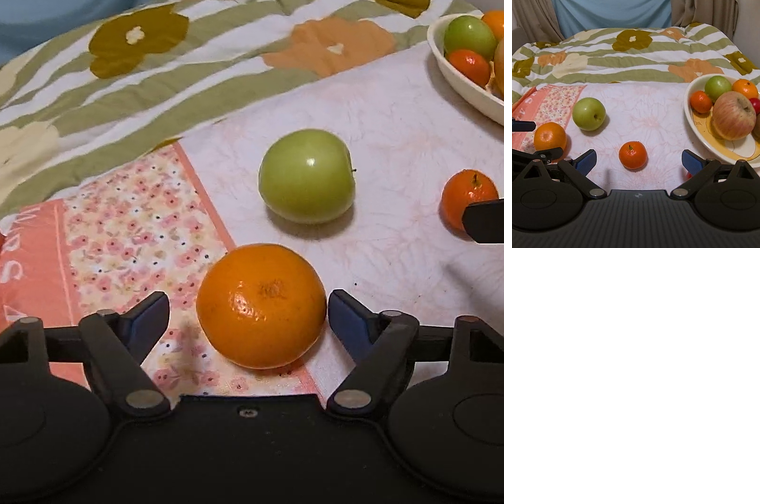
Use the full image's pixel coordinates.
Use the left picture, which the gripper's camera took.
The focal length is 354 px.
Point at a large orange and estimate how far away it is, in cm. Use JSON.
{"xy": [262, 306], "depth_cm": 13.9}
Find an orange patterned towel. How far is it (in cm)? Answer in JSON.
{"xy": [122, 239], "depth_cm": 23.3}
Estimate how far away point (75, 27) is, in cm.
110.5
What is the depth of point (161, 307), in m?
0.138
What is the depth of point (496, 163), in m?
0.213
